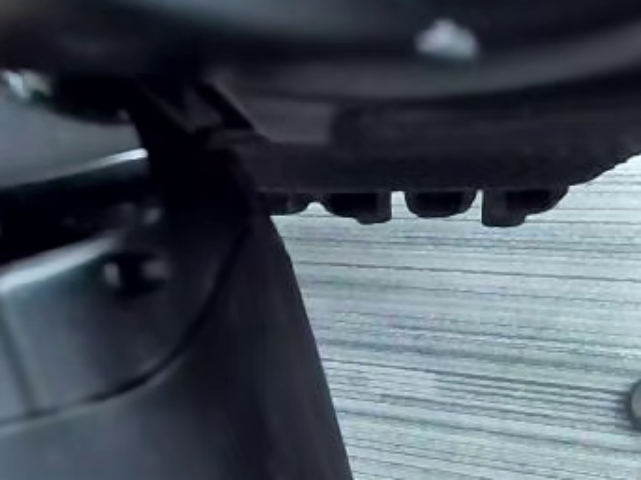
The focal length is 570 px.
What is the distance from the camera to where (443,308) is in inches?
24.17

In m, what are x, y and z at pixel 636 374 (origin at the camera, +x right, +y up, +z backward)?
(0.308, -0.130, -0.524)

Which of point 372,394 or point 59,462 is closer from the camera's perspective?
point 59,462

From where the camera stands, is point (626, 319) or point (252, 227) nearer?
point (252, 227)

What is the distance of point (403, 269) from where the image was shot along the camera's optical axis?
0.645 meters

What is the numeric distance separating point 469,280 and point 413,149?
1.877 ft

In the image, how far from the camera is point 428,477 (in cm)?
56.0

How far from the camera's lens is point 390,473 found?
1.886 feet

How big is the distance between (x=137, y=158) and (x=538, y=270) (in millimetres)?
595

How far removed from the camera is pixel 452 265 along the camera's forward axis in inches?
24.65

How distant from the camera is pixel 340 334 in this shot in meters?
0.647

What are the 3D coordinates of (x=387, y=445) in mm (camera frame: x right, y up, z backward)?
(72, -221, -586)

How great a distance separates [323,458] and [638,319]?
57.2 cm

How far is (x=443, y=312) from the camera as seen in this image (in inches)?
24.11

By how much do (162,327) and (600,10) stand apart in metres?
0.044

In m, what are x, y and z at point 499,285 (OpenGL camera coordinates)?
(0.193, -0.050, -0.600)

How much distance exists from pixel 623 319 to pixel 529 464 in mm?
172

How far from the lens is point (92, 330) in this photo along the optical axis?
46mm

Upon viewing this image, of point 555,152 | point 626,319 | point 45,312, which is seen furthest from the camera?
point 626,319

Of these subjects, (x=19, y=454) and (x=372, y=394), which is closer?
(x=19, y=454)

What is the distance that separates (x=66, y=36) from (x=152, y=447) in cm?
3.3

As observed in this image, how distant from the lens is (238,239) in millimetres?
56

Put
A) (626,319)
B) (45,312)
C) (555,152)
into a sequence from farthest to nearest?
1. (626,319)
2. (555,152)
3. (45,312)
